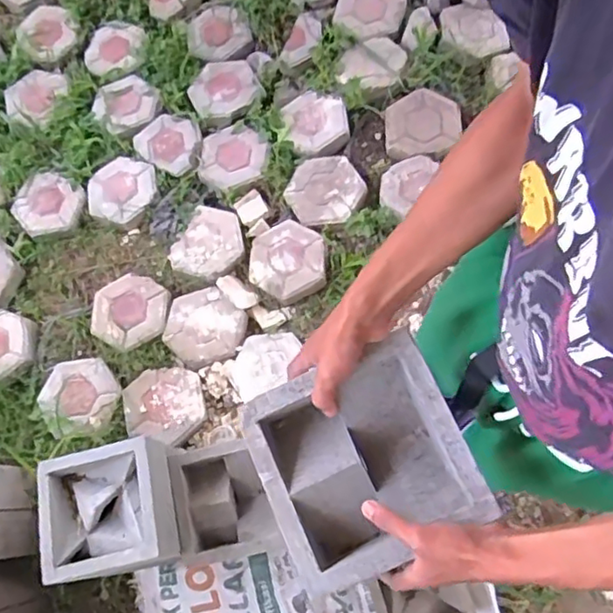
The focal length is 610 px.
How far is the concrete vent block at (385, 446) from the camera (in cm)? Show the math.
Endpoints: (313, 370), (406, 562)
True span: about 21.4 cm
Span in pixels = sqrt((406 - 313)^2 + (562 - 370)^2) = 213 px
Distance from the camera = focal length * true span / span in pixels = 610 * 21.4 / 213 = 61.3 cm
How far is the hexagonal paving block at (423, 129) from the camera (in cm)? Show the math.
Endpoints: (384, 124), (462, 124)
True span: about 21.1 cm
Span in pixels = 462 - 384 = 78 px
Distance from the camera = focal length * true span / span in pixels = 610 * 21.1 / 78 = 165.0 cm
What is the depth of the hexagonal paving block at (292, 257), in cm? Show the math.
Endpoints: (287, 219), (287, 305)
True span: about 22.2 cm
Span in pixels = 305 - 219 = 86 px
Distance from the camera = focal length * true span / span in pixels = 610 * 22.2 / 86 = 157.5 cm
